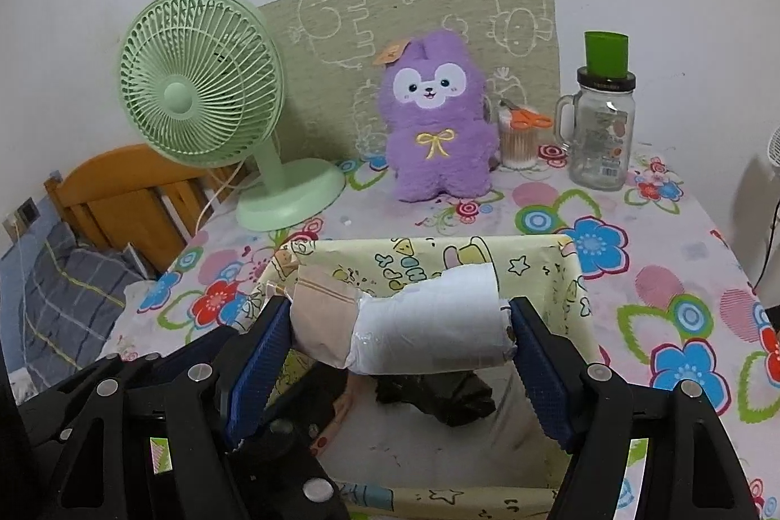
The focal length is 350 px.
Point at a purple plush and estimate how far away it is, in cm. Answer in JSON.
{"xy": [440, 145], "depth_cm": 39.2}
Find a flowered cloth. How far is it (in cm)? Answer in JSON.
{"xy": [677, 310], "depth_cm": 21.8}
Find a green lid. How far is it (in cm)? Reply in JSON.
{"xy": [605, 48], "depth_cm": 29.1}
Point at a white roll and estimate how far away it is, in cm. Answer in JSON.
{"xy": [449, 323], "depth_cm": 10.5}
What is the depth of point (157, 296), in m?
0.364
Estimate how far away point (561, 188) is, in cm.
39.5
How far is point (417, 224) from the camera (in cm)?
39.5
